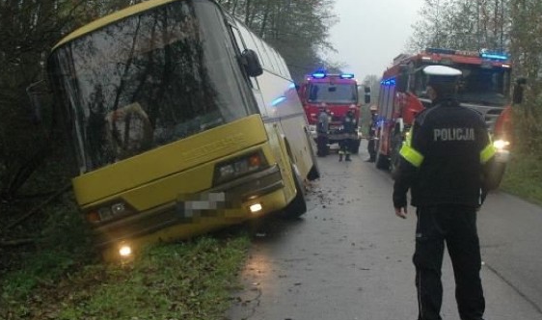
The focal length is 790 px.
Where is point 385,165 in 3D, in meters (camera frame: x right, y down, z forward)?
(3.40, 0.16, 23.40)

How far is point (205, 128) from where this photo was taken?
939cm

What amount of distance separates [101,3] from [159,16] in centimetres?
434

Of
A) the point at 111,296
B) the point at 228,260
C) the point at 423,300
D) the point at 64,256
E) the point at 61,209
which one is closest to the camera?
the point at 423,300

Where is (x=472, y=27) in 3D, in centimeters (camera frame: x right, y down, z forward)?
(1078, -711, 4205)

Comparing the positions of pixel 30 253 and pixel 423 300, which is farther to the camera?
pixel 30 253

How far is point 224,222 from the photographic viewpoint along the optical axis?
9384 mm

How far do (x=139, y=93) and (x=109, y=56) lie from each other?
0.58 metres

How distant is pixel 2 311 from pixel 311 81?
25071 millimetres

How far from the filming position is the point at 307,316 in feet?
21.6

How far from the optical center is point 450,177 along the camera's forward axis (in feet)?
19.0

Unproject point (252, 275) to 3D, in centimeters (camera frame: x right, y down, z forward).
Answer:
(-19, 119, 817)

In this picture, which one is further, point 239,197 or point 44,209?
point 44,209

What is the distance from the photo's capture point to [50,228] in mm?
12589

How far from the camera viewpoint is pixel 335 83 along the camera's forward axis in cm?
3212

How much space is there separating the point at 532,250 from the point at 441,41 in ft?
113

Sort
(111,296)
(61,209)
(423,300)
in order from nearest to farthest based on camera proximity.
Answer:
(423,300) → (111,296) → (61,209)

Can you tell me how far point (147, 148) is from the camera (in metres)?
9.46

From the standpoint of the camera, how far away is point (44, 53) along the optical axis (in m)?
12.9

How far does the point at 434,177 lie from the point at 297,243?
15.0ft

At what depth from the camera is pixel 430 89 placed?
6065 millimetres

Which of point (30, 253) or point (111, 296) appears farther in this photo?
point (30, 253)

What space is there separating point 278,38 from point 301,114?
3178cm
